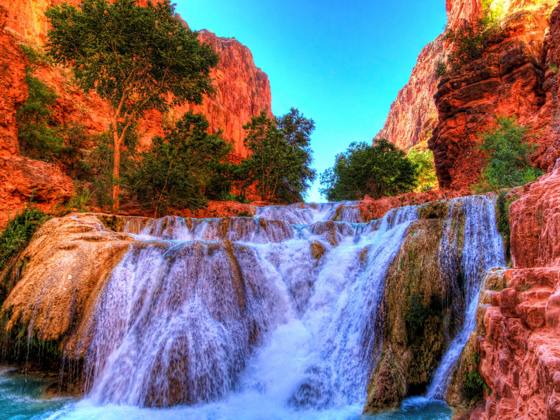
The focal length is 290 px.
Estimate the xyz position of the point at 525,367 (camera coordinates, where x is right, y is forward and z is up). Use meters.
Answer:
(2.47, 2.70, -1.58)

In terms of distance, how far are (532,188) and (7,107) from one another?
1472 cm

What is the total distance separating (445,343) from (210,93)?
1694 centimetres

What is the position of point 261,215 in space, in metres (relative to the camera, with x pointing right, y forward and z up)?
(-1.03, 18.01, -0.35)

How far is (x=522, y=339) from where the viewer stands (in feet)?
9.49

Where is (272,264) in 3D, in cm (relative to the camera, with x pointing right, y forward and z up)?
(-19, 900, -169)

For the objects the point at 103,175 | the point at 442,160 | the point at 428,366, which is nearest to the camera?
the point at 428,366

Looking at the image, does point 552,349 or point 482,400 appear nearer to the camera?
point 552,349

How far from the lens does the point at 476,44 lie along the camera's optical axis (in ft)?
60.9

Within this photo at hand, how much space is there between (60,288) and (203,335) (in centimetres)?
363

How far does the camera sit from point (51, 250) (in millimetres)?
8099

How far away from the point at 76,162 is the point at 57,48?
250 inches

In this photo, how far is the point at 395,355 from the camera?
598cm

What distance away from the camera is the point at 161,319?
6927mm

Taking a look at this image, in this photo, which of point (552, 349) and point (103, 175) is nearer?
point (552, 349)

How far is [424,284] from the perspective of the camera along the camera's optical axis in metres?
6.47

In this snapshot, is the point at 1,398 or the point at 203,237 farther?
the point at 203,237

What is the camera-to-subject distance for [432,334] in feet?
20.0

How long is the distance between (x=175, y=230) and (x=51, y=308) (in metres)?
6.09

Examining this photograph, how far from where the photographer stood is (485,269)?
6.51 metres

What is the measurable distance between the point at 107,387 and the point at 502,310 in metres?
7.23

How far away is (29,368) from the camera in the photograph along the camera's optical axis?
7.17 meters

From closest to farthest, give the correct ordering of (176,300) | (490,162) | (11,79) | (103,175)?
(176,300) < (11,79) < (490,162) < (103,175)
